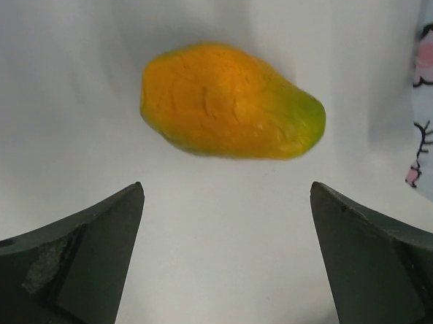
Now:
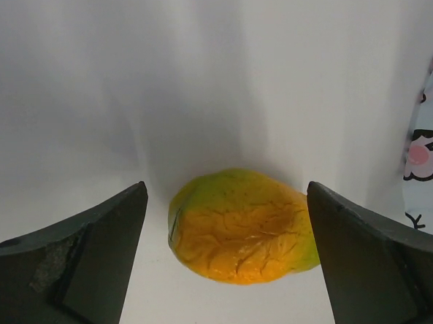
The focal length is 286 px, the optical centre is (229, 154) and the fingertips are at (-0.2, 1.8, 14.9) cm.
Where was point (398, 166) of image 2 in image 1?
[406, 74]
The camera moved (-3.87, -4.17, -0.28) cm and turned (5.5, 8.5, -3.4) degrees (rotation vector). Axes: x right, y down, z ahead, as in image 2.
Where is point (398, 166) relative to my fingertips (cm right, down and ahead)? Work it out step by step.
In image 1: (406, 74)
Lens distortion: small
With the camera's turn undone = (406, 74) rotated by (-5.5, -8.5, 3.4) degrees = (352, 116)
Disparity in y = 116 − 166 = -50 px
Pixels from centre = 116 − 154 = -38 px
Depth = (focal length × move down − pixels from centre × move ahead) / disparity = (286 × (-4.17) − (-38) × (-0.28)) / (-50) = (-1192.62 − 10.64) / (-50) = -1203.26 / (-50) = 24.1 cm
Right of the camera = (x − centre x) × depth / focal length = (398 − 229) × 24.1 / 286 = 14.2 cm
Down from the camera = (y − centre y) × depth / focal length = (166 − 154) × 24.1 / 286 = 1.0 cm
From the fingertips = (right, down, depth) − fingertips = (14.2, 1.0, 24.1) − (-0.2, 1.8, 14.9) = (14.4, -0.8, 9.2) cm
If I closed now, would that point be between the fingertips? no
